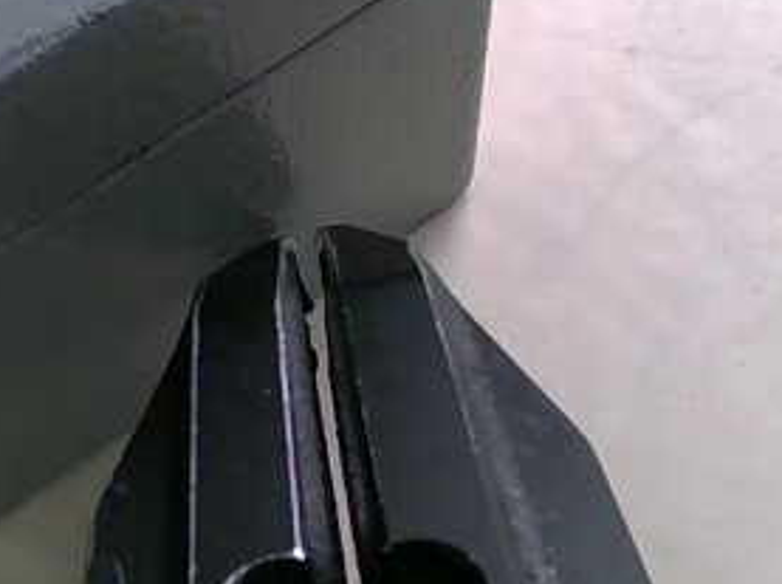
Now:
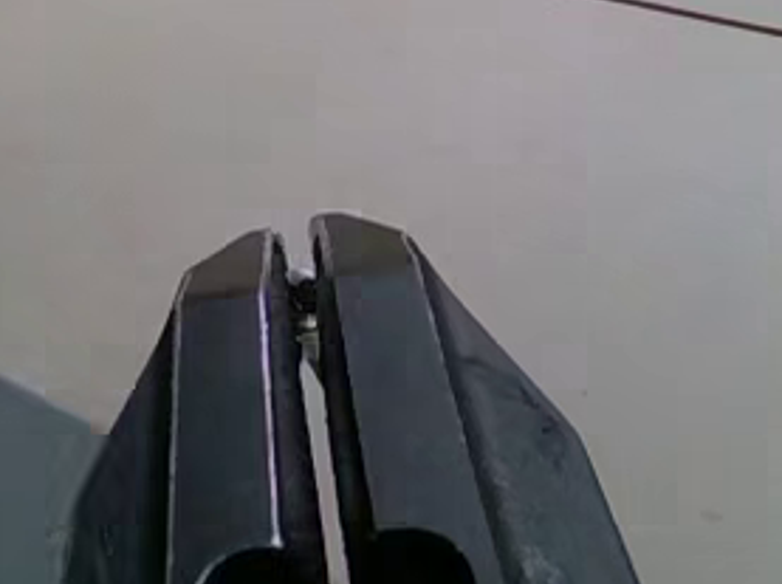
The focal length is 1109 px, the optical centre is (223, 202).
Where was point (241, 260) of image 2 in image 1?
on the gripper
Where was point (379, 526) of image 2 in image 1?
on the gripper
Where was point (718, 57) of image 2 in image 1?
out of view
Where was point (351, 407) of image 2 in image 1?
on the gripper
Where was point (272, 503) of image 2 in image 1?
on the gripper
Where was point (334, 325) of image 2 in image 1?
on the gripper
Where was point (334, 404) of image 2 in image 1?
on the gripper
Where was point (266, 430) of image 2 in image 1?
on the gripper
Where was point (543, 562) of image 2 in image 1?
on the gripper
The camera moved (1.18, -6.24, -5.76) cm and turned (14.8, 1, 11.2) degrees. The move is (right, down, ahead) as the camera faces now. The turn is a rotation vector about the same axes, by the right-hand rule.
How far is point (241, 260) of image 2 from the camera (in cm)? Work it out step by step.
In image 1: it moves with the camera, so can't triangulate
Depth ≈ 9.2 cm
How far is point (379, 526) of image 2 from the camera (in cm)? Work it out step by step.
In image 1: it moves with the camera, so can't triangulate
Depth ≈ 6.4 cm
